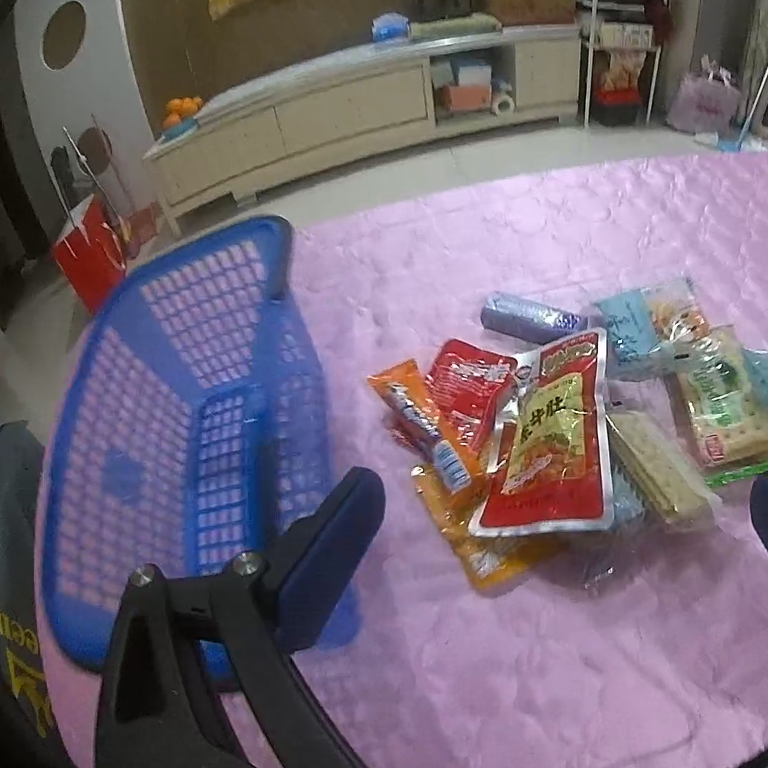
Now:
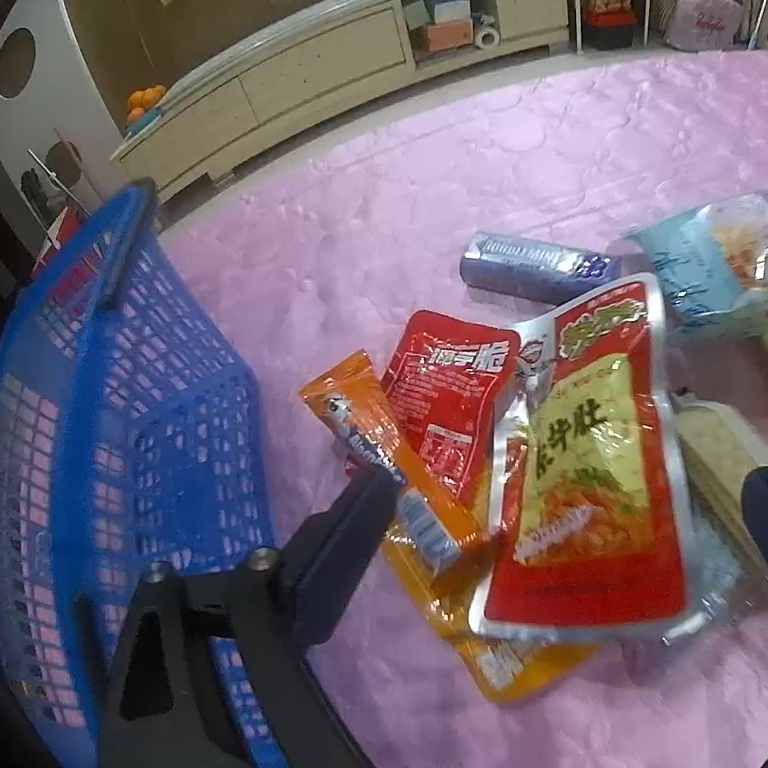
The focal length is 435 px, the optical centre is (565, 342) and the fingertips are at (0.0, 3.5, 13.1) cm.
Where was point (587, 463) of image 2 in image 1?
[552, 431]
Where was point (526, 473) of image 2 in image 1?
[513, 443]
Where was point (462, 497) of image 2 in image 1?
[472, 453]
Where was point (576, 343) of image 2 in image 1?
[552, 367]
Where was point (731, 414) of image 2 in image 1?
[645, 417]
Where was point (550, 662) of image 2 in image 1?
[518, 559]
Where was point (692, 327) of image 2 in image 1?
[624, 362]
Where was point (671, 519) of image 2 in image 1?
[597, 463]
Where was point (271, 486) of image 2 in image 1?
[332, 444]
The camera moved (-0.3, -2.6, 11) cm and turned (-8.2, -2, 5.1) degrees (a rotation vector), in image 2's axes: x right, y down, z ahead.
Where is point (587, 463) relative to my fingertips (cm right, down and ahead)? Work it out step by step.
Same point in image 1: (552, 431)
Lens distortion: small
Corrected for the turn = (552, 431) rotated by (8.2, 2, -5.1) degrees = (572, 368)
Disparity in y = 368 - 463 = -95 px
Pixels from centre = 368 - 342 = 26 px
Depth = (focal length × move down - pixels from centre × move ahead) / disparity = (435 × (-2.6) - 26 × 11) / (-95) = (-1131 - 286) / (-95) = -1417 / (-95) = 14.9 cm
Right of the camera ≈ 0.8 cm
Down from the camera ≈ 4.3 cm
Offset = (right, down, depth) - fingertips = (0.8, 4.3, 14.9) - (0.0, 3.5, 13.1) = (0.8, 0.8, 1.8) cm
Would the fingertips close on that exact spot? no
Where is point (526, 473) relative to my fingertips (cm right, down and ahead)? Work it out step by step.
Same point in image 1: (513, 443)
Lens distortion: small
Corrected for the turn = (513, 443) rotated by (8.2, 2, -5.1) degrees = (536, 382)
Disparity in y = 382 - 473 = -91 px
Pixels from centre = 382 - 342 = 40 px
Depth = (focal length × move down - pixels from centre × move ahead) / disparity = (435 × (-2.6) - 40 × 11) / (-91) = (-1131 - 440) / (-91) = -1571 / (-91) = 17.3 cm
Right of the camera ≈ -1.6 cm
Down from the camera ≈ 5.4 cm
Offset = (right, down, depth) - fingertips = (-1.6, 5.4, 17.3) - (0.0, 3.5, 13.1) = (-1.6, 1.9, 4.2) cm
Would the fingertips close on that exact spot? no
